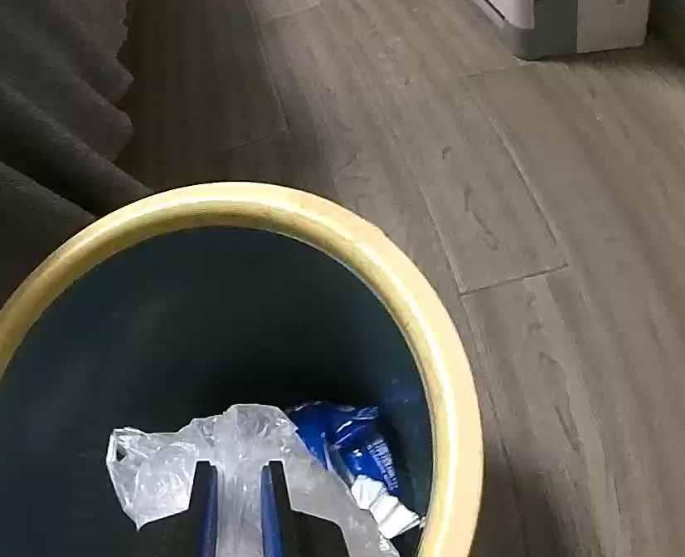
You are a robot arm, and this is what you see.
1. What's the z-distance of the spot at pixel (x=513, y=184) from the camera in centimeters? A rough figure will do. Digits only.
54
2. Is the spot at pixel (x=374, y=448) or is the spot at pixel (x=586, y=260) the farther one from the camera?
spot at pixel (x=586, y=260)
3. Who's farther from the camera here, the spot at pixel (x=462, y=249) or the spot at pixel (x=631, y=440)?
spot at pixel (x=462, y=249)
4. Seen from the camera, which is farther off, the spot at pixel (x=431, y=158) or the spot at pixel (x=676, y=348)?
spot at pixel (x=431, y=158)
